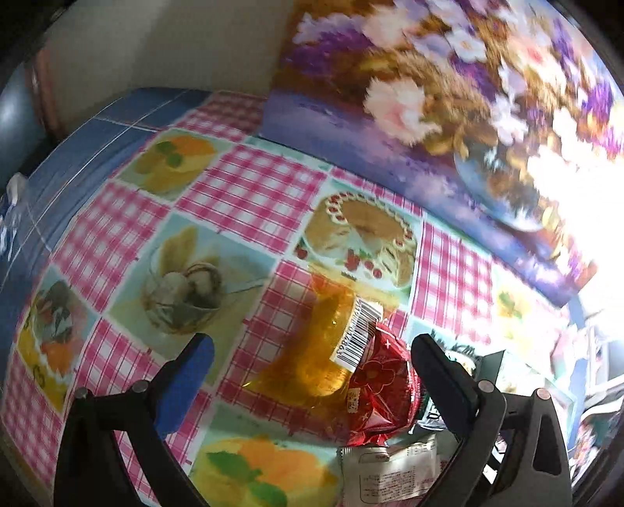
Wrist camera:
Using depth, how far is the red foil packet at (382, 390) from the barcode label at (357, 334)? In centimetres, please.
Estimated: 4.1 centimetres.
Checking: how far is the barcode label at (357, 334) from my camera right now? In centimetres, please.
I'd say 13.8 centimetres.
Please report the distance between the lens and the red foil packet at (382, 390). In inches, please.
Estimated at 5.2 inches.
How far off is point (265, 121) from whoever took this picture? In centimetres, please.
25.9 centimetres from the camera.
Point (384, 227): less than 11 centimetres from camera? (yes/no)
No.
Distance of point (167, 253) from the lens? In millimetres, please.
About 186 millimetres from the camera.
